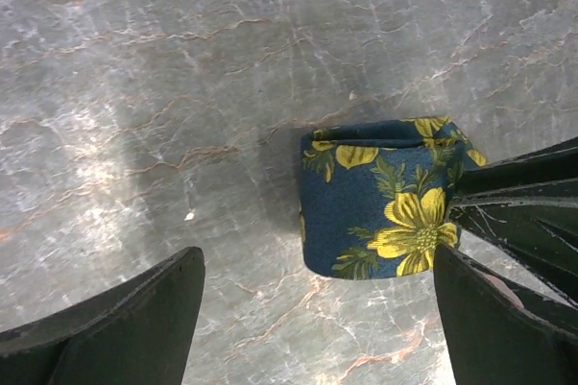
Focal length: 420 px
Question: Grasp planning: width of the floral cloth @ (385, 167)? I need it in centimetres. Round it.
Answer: 7

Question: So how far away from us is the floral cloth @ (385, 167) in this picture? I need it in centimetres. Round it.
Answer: 16

